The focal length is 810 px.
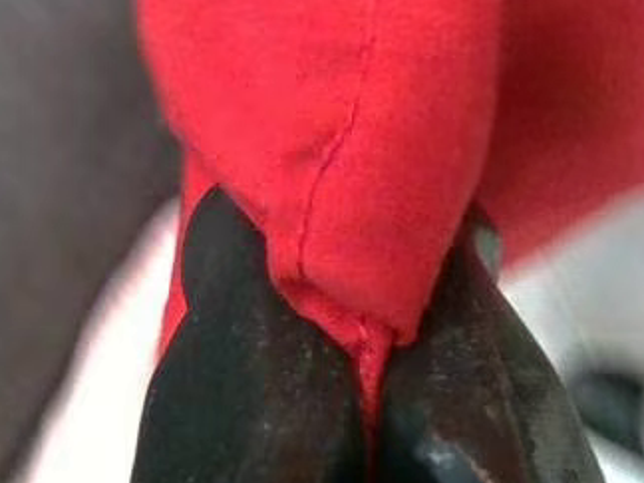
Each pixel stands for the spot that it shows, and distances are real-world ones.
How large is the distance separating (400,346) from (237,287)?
1.3cm

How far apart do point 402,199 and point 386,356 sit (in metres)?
0.01

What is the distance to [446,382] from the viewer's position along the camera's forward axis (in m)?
0.06

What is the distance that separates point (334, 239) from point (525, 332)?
17mm

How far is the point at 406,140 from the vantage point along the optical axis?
6.0 centimetres

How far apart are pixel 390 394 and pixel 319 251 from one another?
11 millimetres

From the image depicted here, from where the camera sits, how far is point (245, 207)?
65 mm

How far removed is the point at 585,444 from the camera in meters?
0.06

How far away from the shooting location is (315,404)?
0.06 m

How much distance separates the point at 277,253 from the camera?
0.06 metres

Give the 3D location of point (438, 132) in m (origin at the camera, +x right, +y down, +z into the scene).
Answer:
(0.009, -0.008, 0.061)

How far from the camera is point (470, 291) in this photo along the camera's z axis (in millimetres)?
63

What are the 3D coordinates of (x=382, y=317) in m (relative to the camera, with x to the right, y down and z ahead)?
(0.004, 0.005, 0.061)

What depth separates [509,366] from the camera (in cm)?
6.0

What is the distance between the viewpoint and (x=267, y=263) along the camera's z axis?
6.2cm

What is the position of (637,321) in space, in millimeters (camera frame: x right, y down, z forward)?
(232, 57, 620)
